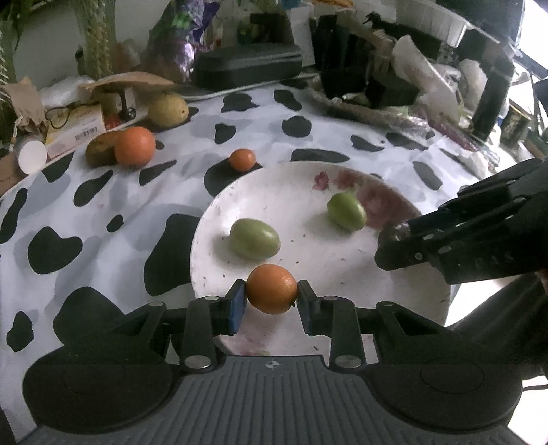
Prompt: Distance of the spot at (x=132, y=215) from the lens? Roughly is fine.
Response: 22cm

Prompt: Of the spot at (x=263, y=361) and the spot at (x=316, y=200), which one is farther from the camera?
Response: the spot at (x=316, y=200)

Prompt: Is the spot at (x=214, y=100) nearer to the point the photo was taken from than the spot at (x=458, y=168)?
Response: no

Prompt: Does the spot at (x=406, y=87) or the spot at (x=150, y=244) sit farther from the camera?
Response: the spot at (x=406, y=87)

